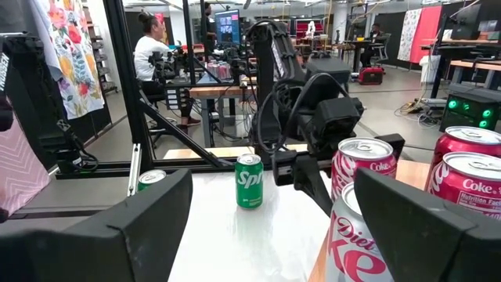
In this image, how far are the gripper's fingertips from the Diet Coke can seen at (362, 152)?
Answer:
Close to 7.5 in.
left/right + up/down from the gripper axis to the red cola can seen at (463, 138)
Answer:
Shift 9.0 in to the right and 1.5 in down.
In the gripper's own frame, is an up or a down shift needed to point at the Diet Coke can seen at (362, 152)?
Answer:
It's down in the gripper's frame.
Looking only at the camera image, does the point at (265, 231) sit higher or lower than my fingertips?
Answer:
The point at (265, 231) is lower in the camera image.
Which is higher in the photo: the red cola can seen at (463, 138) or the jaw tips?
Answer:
The red cola can seen at (463, 138) is higher in the photo.
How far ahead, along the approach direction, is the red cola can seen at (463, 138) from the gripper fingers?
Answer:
Approximately 6.7 in.
